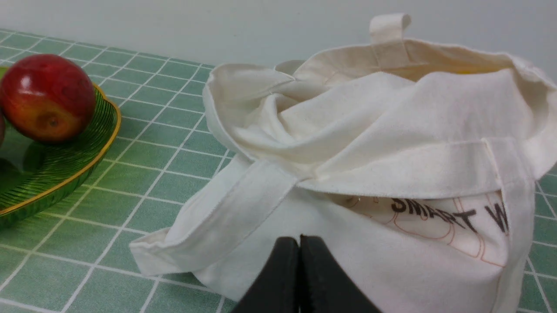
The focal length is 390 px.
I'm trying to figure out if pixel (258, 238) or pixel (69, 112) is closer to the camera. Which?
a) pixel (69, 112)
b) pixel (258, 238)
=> b
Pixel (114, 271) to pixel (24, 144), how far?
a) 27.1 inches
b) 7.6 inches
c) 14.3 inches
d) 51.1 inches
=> b
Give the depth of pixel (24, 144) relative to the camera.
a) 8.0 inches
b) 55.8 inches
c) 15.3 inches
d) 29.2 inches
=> c
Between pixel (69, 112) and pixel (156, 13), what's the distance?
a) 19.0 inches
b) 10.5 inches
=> b
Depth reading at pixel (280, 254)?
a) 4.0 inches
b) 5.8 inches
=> a
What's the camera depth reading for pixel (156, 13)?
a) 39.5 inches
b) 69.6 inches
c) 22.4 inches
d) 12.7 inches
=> c
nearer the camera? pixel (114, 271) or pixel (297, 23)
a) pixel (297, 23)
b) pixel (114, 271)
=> b
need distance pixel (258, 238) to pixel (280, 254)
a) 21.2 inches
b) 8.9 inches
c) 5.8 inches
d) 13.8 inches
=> c
